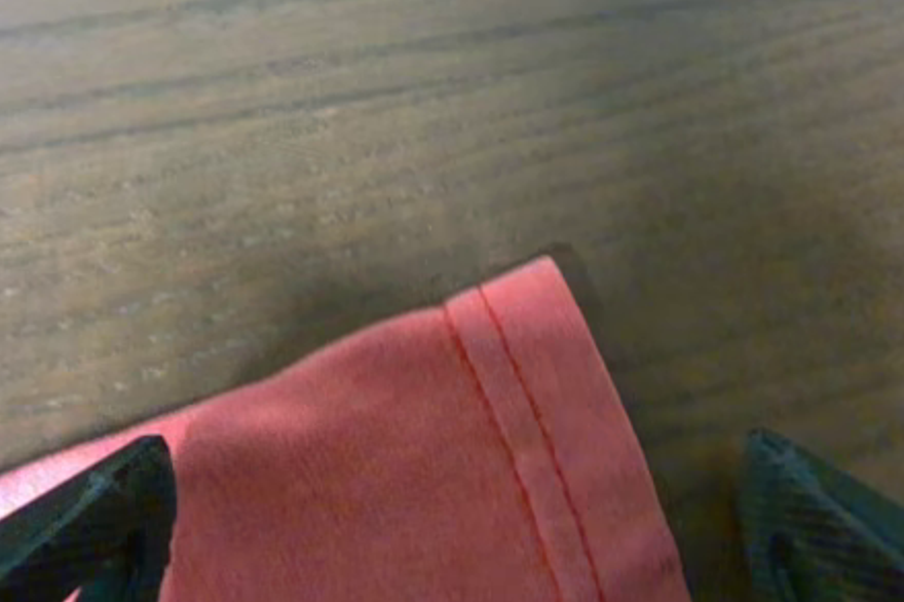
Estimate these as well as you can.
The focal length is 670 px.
* **gripper tip distance to the red garment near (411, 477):** 12 millimetres
